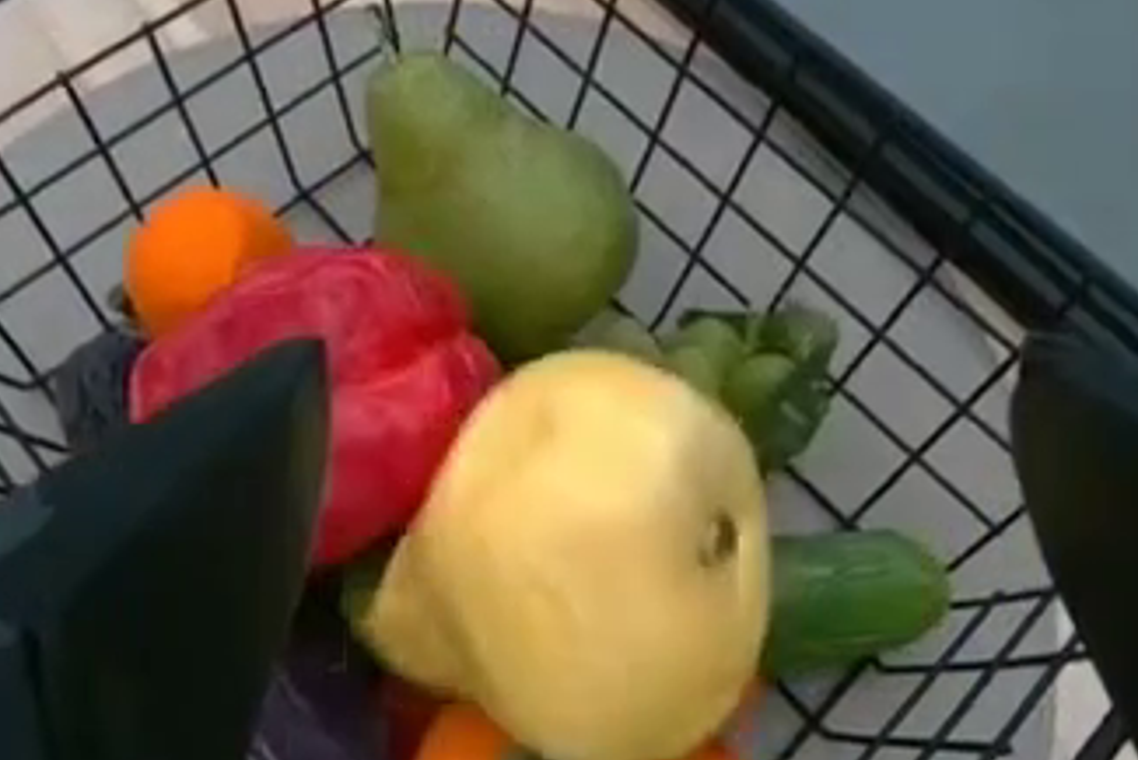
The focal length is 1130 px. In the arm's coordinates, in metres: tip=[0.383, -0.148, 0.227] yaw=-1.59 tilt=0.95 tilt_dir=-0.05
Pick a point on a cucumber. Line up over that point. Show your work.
Cucumber: at (863, 583)
Spot straight below the gripper: (598, 685)
Error right in the image ~ 0.072 m
Error up in the image ~ 0.038 m
Image right, in the arm's axes = (cos(yaw), sin(yaw)) = (cos(-1.59), sin(-1.59)) = (-0.019, -1.000)
Image up, in the arm's axes = (-sin(yaw), cos(yaw)) = (1.000, -0.019)
Move = error right * image right + error up * image up = 0.072 * (-0.019, -1.000) + 0.038 * (1.000, -0.019) = (0.037, -0.073) m
Goal = tip + move = (0.383, -0.148) + (0.037, -0.073) = (0.420, -0.221) m
Distance to move = sqrt(0.037**2 + (-0.073)**2) = 0.082 m
Lined up before moving (within 0.02 m)? 0.082 >= 0.02, so no
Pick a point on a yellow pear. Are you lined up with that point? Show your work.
Yellow pear: at (565, 604)
Spot straight below the gripper: (598, 685)
Error right in the image ~ -0.006 m
Error up in the image ~ 0.014 m
Image right, in the arm's axes = (cos(yaw), sin(yaw)) = (cos(-1.59), sin(-1.59)) = (-0.019, -1.000)
Image up, in the arm's axes = (-sin(yaw), cos(yaw)) = (1.000, -0.019)
Move = error right * image right + error up * image up = -0.006 * (-0.019, -1.000) + 0.014 * (1.000, -0.019) = (0.014, 0.006) m
Goal = tip + move = (0.383, -0.148) + (0.014, 0.006) = (0.397, -0.142) m
Distance to move = sqrt(0.014**2 + 0.006**2) = 0.015 m
Lined up (within 0.02 m)? 0.015 < 0.02, so yes
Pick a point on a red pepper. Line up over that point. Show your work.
Red pepper: at (365, 299)
Spot straight below the gripper: (598, 685)
Error right in the image ~ -0.051 m
Error up in the image ~ 0.079 m
Image right, in the arm's axes = (cos(yaw), sin(yaw)) = (cos(-1.59), sin(-1.59)) = (-0.019, -1.000)
Image up, in the arm's axes = (-sin(yaw), cos(yaw)) = (1.000, -0.019)
Move = error right * image right + error up * image up = -0.051 * (-0.019, -1.000) + 0.079 * (1.000, -0.019) = (0.080, 0.049) m
Goal = tip + move = (0.383, -0.148) + (0.080, 0.049) = (0.463, -0.099) m
Distance to move = sqrt(0.080**2 + 0.049**2) = 0.094 m
Lined up before moving (within 0.02 m)? 0.094 >= 0.02, so no
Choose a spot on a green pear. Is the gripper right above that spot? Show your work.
Green pear: at (505, 201)
Spot straight below the gripper: (598, 685)
Error right in the image ~ -0.021 m
Error up in the image ~ 0.125 m
Image right, in the arm's axes = (cos(yaw), sin(yaw)) = (cos(-1.59), sin(-1.59)) = (-0.019, -1.000)
Image up, in the arm's axes = (-sin(yaw), cos(yaw)) = (1.000, -0.019)
Move = error right * image right + error up * image up = -0.021 * (-0.019, -1.000) + 0.125 * (1.000, -0.019) = (0.125, 0.019) m
Goal = tip + move = (0.383, -0.148) + (0.125, 0.019) = (0.508, -0.129) m
Distance to move = sqrt(0.125**2 + 0.019**2) = 0.126 m
Lined up (within 0.02 m)? 0.126 >= 0.02, so no
